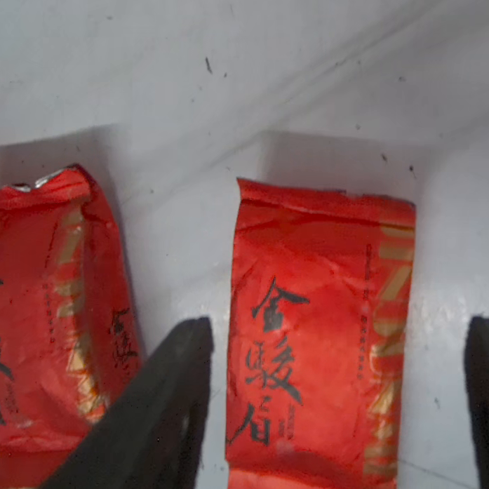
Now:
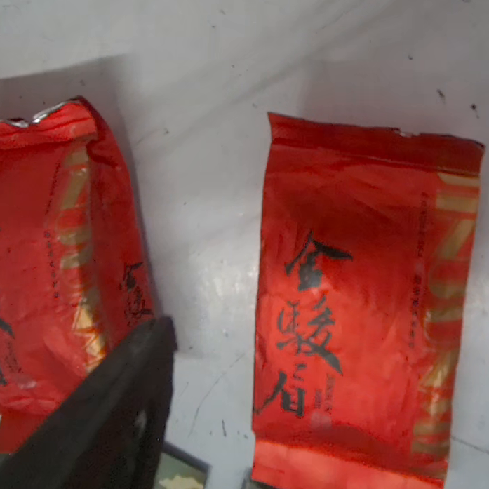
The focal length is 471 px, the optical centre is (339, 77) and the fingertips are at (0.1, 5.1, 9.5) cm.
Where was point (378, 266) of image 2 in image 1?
[330, 308]
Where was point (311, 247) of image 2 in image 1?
[274, 293]
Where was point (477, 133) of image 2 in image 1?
[410, 193]
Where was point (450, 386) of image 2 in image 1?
[396, 413]
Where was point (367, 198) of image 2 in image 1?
[321, 250]
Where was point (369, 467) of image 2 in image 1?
out of view
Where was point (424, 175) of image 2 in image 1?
[368, 228]
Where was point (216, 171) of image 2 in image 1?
[194, 226]
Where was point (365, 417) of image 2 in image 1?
[323, 443]
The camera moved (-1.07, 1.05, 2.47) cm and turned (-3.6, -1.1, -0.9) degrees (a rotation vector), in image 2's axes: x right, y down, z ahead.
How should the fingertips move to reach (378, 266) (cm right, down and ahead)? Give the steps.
Match in image 1: (330, 308)
Lens distortion: small
Corrected for the turn = (330, 308) rotated by (3.6, 1.1, 0.9) degrees = (336, 272)
Shift in x = 336 - 378 = -42 px
Pixels from centre = 336 - 339 = -3 px
Depth = (focal length * move right - pixels from centre * move ahead) / shift = (471 * (-1.07) - (-3) * 2.47) / (-42) = (-503.97 - (-7.41)) / (-42) = -496.56 / (-42) = 11.8 cm
Right of the camera: about 1.0 cm
Down from the camera: about 4.4 cm
Offset = (right, down, depth) - fingertips = (1.0, 4.4, 11.8) - (0.1, 5.1, 9.5) = (0.9, -0.7, 2.3) cm
Between the fingers? no
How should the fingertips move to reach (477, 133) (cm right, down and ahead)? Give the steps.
Match in image 1: (410, 193)
Lens distortion: small
Corrected for the turn = (410, 193) rotated by (3.6, 1.1, 0.9) degrees = (417, 164)
Shift in x = 417 - 477 = -60 px
Pixels from centre = 417 - 339 = 78 px
Depth = (focal length * move right - pixels from centre * move ahead) / shift = (471 * (-1.07) - 78 * 2.47) / (-60) = (-503.97 - 192.66) / (-60) = -696.63 / (-60) = 11.6 cm
Right of the camera = (x - centre x) * depth / focal length = (477 - 339) * 11.6 / 471 = 3.4 cm
Down from the camera = (y - centre y) * depth / focal length = (133 - 77) * 11.6 / 471 = 1.4 cm
Offset = (right, down, depth) - fingertips = (3.4, 1.4, 11.6) - (0.1, 5.1, 9.5) = (3.3, -3.7, 2.1) cm
Between the fingers? no
